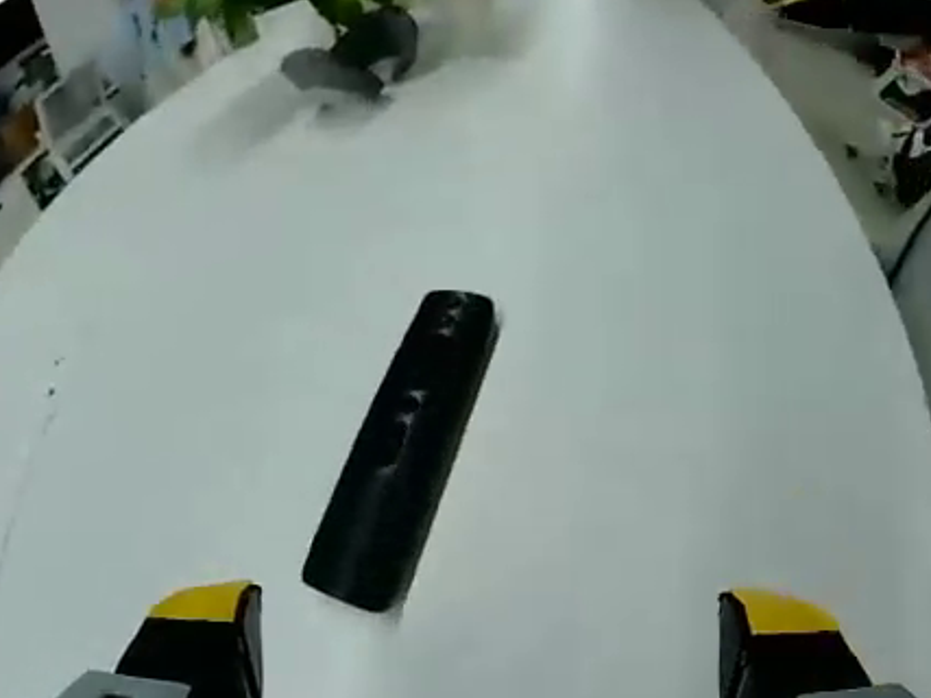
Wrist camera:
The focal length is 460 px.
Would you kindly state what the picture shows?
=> The picture shows a white table with a dark, elongated object resting on it, viewed from above a robotic gripper.
What's the distance from my viewpoint to the white table at (648, 238)? Answer in a sentence.
=> In this image, the depth of the white table at (648, 238) is roughly 25.9 cm.
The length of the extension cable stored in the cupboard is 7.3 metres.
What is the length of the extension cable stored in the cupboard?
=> 7.3 metres
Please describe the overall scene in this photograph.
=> A slim black object resembling a remote control lies on a white table with a curved edge. Green leaves and dark rounded shapes are visible near the far side of the table, and the surroundings appear cluttered. Two gripper fingers with yellow and black parts are visible at the bottom of the view.
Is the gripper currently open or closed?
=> The gripper is open.
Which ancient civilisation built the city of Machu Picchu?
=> The Inca civilisation
